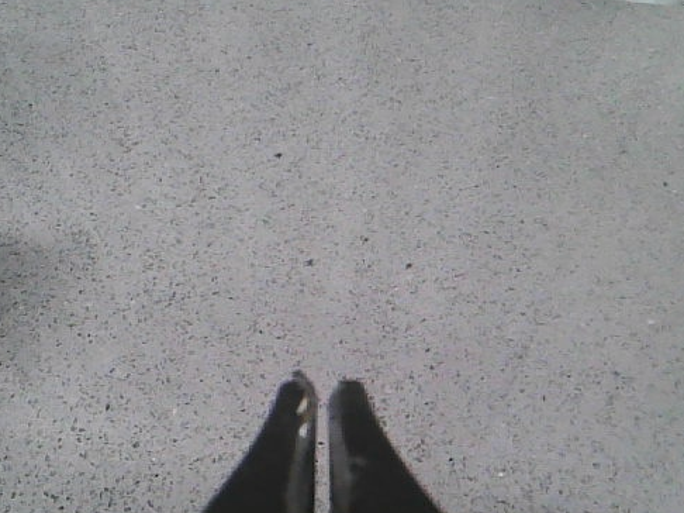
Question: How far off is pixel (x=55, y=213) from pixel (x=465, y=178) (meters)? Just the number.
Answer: 0.266

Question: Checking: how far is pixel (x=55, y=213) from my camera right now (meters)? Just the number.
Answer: 0.436

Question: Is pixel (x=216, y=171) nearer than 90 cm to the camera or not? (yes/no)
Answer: yes

